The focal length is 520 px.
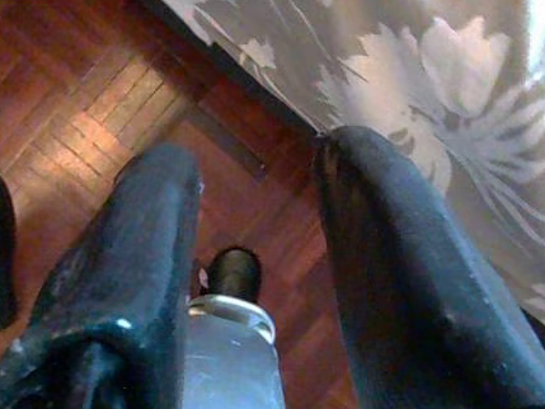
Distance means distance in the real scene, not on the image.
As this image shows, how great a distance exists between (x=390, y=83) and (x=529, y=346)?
28.5cm

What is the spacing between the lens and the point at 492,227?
15.64 inches

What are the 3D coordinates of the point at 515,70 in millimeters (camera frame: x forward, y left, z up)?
(278, -126, 70)

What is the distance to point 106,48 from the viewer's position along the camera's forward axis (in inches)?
25.01

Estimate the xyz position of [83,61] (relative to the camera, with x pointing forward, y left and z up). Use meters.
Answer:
(0.633, 0.238, 0.179)

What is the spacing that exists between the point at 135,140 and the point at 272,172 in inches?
7.09

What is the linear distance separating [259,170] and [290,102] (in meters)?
0.196

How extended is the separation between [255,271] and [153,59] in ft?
0.984

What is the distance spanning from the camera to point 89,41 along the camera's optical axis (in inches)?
24.88

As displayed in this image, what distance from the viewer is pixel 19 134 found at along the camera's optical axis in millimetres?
628

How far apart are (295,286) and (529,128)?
0.430m

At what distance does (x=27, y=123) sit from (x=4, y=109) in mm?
32

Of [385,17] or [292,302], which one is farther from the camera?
[292,302]

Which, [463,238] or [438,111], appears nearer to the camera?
[463,238]

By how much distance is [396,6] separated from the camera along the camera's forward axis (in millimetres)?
288

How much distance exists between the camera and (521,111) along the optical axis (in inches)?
11.41

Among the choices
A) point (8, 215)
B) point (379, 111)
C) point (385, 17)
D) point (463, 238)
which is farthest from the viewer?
point (8, 215)

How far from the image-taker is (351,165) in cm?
8.2

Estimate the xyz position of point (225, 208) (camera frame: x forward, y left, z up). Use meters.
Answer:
(0.664, 0.063, -0.006)

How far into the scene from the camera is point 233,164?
0.662 m

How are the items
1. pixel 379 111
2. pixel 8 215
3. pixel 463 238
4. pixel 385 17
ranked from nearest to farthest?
pixel 463 238 → pixel 385 17 → pixel 379 111 → pixel 8 215

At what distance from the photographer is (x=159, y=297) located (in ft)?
0.198

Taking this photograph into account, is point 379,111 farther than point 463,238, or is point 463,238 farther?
point 379,111
